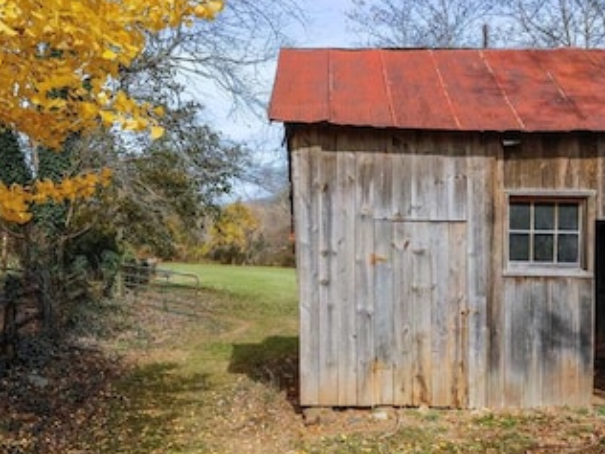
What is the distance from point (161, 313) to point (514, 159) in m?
11.5

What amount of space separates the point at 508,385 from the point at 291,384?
3.44 metres

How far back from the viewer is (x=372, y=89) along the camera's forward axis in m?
9.10

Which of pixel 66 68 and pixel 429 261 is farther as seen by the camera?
pixel 429 261

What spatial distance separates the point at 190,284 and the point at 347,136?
16302 millimetres

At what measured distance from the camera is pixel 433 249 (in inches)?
326

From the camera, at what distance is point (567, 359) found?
8199 mm

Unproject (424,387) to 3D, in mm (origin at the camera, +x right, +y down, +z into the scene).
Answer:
(1508, 2004, 8203)

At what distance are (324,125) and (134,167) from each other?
8.60m

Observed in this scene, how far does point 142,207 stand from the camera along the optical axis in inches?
625

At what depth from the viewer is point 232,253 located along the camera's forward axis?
3926 centimetres

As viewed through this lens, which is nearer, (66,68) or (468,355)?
(66,68)

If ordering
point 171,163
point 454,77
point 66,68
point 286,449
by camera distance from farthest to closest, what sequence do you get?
1. point 171,163
2. point 454,77
3. point 286,449
4. point 66,68

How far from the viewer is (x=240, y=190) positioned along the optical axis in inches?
709

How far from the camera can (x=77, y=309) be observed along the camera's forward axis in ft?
47.1

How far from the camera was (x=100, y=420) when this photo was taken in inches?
334

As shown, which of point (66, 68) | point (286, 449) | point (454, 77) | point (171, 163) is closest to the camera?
point (66, 68)

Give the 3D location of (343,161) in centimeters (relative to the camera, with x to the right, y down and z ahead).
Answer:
(51, -80, 831)

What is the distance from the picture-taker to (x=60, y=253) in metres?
14.1

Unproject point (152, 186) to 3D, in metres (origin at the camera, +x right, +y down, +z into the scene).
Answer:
(-3.84, -1.01, 16.98)

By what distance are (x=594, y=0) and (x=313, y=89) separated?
20.2 meters

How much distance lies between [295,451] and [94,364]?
19.0ft

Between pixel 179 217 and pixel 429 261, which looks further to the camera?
pixel 179 217
